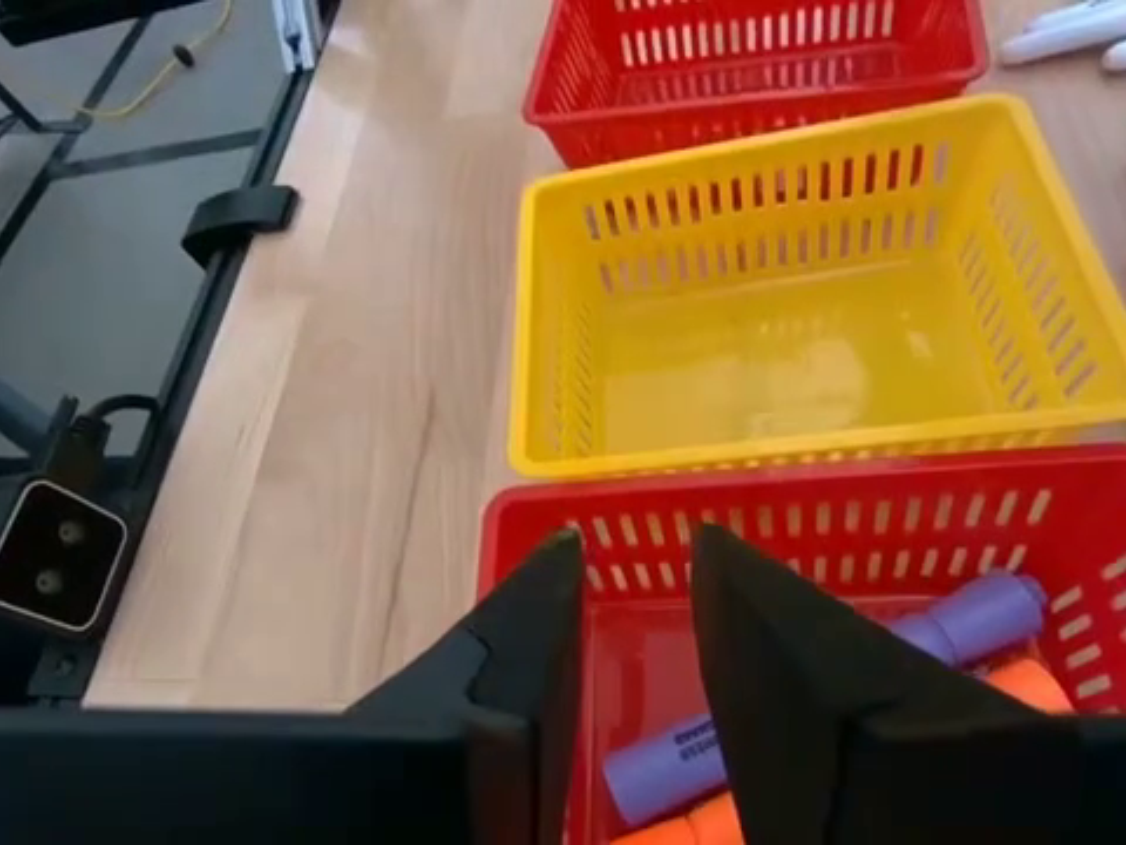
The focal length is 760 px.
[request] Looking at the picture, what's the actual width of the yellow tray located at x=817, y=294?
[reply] 15.0 cm
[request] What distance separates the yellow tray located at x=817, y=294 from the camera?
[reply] 26.8 cm
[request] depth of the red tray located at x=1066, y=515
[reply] 17.7 cm
